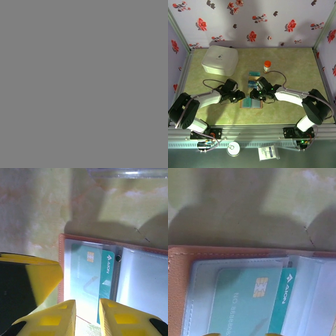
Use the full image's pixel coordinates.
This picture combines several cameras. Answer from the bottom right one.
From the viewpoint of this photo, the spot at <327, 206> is 0.156 meters away.
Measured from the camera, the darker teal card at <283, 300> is 0.136 meters away.
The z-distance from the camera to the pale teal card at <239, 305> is 0.112 meters.
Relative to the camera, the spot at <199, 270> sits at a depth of 0.093 meters.
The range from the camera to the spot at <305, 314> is 0.154 meters.
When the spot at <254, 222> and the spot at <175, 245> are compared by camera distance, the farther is the spot at <254, 222>.
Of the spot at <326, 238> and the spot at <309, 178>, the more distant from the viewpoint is the spot at <326, 238>.
